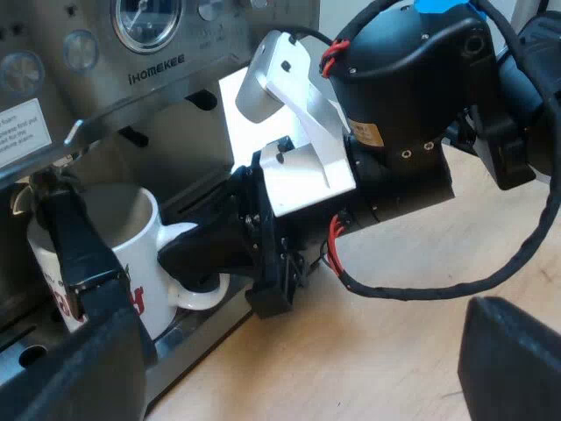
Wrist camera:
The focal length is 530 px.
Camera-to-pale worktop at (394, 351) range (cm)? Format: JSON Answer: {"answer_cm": 45.4}
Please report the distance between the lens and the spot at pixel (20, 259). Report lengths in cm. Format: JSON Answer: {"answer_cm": 40.0}
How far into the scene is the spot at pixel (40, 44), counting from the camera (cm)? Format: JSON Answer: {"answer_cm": 23.0}
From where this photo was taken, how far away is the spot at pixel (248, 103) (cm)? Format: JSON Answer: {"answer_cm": 29.5}
